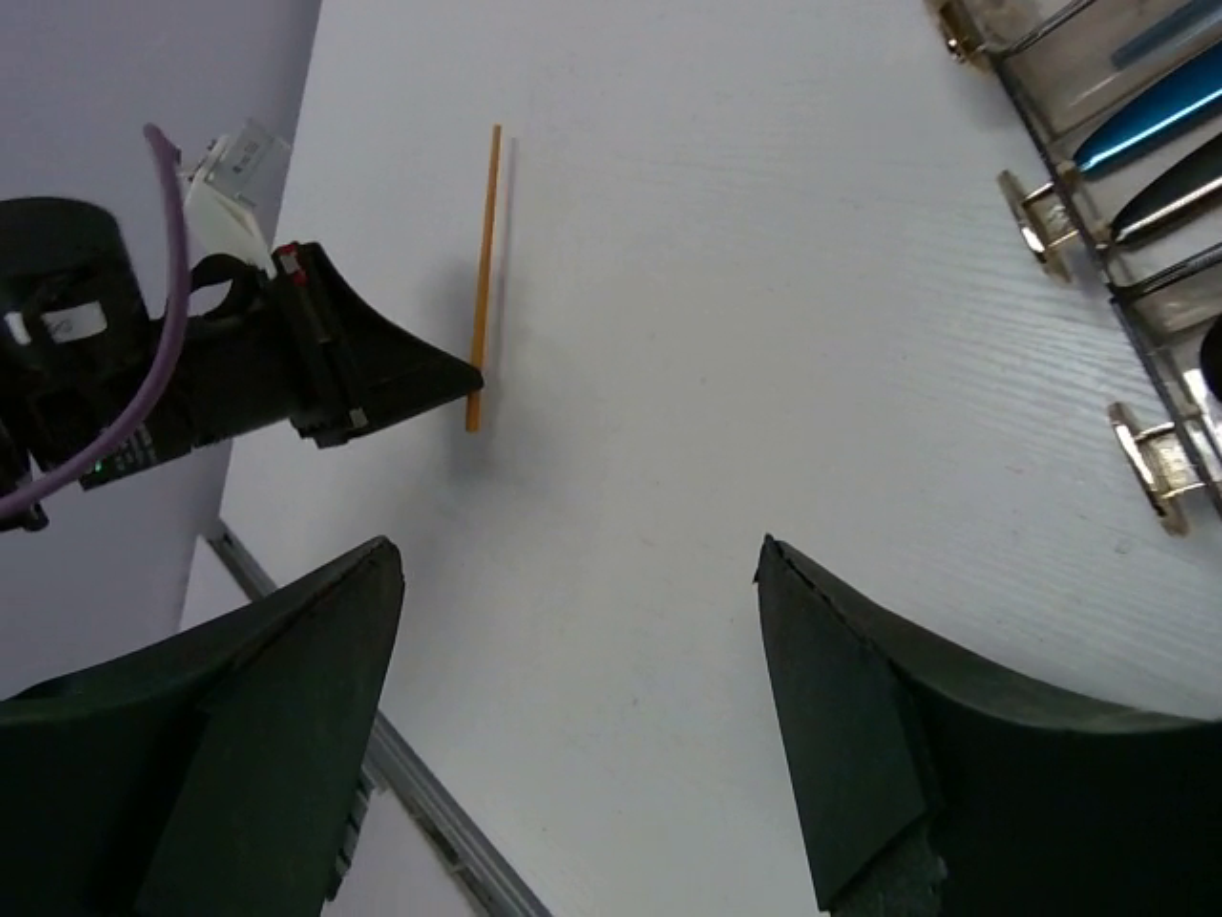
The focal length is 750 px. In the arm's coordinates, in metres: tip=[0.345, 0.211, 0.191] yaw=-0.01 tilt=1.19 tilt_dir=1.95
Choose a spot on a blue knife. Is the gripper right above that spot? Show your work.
Blue knife: pixel (1186, 96)
Going straight down, the gripper lands at: (920, 567)
Error right in the picture ≈ 0.092 m
Error up in the picture ≈ 0.142 m
Picture right, in the arm's axes = (cos(yaw), sin(yaw)) = (cos(-0.01), sin(-0.01)) = (1.000, -0.010)
Picture up, in the arm's axes = (-sin(yaw), cos(yaw)) = (0.010, 1.000)
Move = error right * picture right + error up * picture up = 0.092 * (1.000, -0.010) + 0.142 * (0.010, 1.000) = (0.093, 0.141) m
Goal = tip + move = (0.345, 0.211) + (0.093, 0.141) = (0.438, 0.352) m
Length of the move = sqrt(0.093^2 + 0.141^2) = 0.169 m
Lined up (within 0.02 m)? 0.169 >= 0.02, so no
